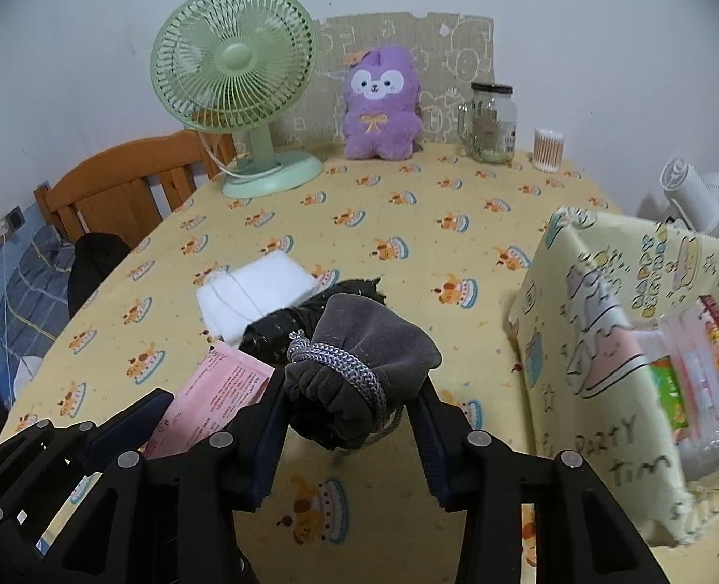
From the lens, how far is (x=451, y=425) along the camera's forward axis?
3.28 inches

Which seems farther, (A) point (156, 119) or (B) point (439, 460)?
(A) point (156, 119)

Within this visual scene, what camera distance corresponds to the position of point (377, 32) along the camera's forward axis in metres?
0.45

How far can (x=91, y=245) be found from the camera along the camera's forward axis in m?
0.59

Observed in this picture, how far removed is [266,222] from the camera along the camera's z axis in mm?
370

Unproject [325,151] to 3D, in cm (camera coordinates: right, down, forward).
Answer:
(-6.3, -27.1, 57.0)

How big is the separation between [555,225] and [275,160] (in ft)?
1.49

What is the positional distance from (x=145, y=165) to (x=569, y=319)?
0.89 meters

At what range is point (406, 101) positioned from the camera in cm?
45.7

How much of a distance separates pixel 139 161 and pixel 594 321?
91.1cm

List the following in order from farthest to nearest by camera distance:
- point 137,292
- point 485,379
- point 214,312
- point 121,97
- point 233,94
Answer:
1. point 121,97
2. point 233,94
3. point 137,292
4. point 214,312
5. point 485,379

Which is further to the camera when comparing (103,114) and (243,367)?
(103,114)

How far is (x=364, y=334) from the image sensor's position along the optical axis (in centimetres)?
11.0

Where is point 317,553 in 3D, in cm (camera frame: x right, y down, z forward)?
(-1.9, 12.4, 11.3)

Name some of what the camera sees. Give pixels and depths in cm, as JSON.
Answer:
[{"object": "pale yellow fabric basket", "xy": [610, 334], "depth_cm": 8.3}, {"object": "grey drawstring pouch", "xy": [366, 356], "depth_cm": 10.1}]

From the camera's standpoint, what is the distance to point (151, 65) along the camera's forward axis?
0.823 feet

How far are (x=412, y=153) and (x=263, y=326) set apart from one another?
47.2cm

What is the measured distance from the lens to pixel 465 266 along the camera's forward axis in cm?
27.1
